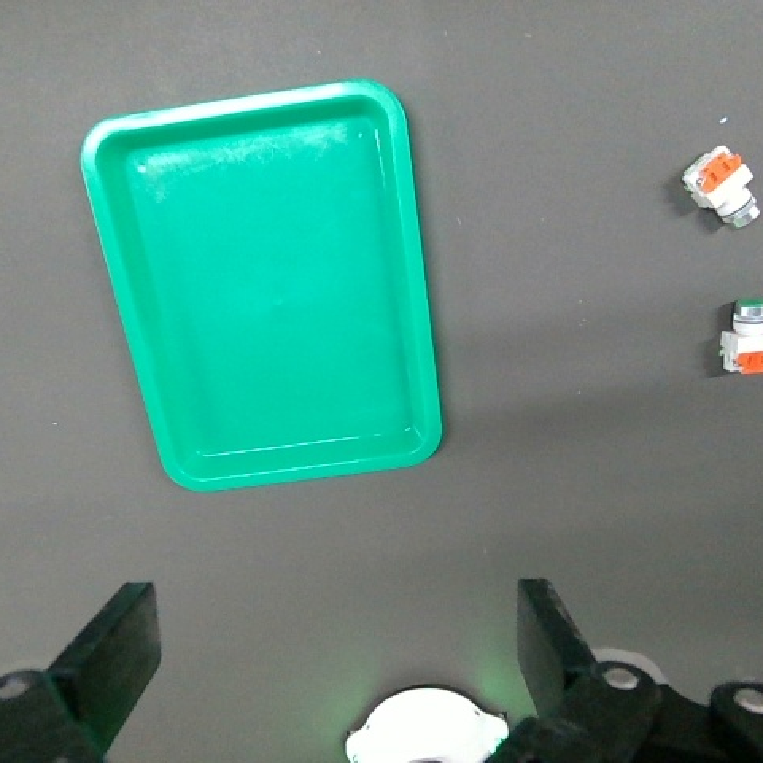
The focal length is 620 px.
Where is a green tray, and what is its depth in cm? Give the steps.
Position in the image: (280, 286)
Endpoints: (236, 97), (295, 479)
Span in pixels = √((295 − 236)² + (479 − 97)²) = 387 px
Real span ≈ 33.4 cm
Depth = focal length × real span ÷ span in pixels = 620 × 33.4 ÷ 387 = 53.5 cm
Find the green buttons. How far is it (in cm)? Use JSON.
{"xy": [722, 182], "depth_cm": 49.5}
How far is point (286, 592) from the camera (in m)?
0.659
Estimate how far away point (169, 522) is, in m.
0.633
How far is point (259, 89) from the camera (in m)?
0.503
